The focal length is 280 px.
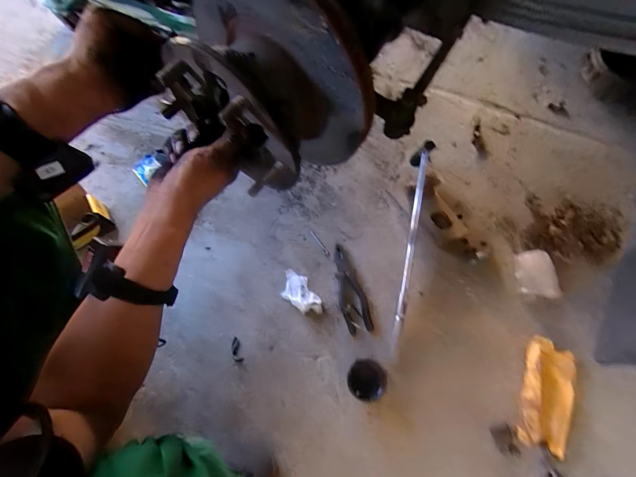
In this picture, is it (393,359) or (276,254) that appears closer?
(393,359)

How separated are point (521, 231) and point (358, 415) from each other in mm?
536

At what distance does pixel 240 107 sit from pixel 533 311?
659mm

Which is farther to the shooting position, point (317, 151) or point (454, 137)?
point (454, 137)

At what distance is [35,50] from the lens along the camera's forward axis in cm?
92.1

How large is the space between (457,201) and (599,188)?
1.155 feet

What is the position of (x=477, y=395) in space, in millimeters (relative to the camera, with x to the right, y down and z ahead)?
(299, 295, 533)

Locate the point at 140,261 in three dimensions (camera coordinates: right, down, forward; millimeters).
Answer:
(-187, 24, 300)

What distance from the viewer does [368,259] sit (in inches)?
25.14

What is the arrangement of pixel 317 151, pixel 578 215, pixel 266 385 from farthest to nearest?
pixel 578 215 > pixel 266 385 > pixel 317 151

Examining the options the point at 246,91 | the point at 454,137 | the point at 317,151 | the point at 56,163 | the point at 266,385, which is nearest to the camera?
the point at 246,91

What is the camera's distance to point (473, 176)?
73.4 cm

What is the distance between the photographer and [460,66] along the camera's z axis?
85.8 cm

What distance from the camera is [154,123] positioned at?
0.771 metres

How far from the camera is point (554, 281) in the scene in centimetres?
58.5

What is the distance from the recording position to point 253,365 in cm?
55.6

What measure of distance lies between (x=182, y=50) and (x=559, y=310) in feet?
2.469

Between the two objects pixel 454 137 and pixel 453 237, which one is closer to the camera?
pixel 453 237

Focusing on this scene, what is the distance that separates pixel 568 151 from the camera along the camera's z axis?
0.751 metres

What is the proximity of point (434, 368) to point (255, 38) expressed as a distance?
0.613 metres

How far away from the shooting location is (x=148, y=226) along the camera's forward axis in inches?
11.95

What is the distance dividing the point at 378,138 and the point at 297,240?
0.358 metres

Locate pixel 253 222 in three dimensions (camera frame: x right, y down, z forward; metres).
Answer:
(-0.153, -0.037, 0.673)
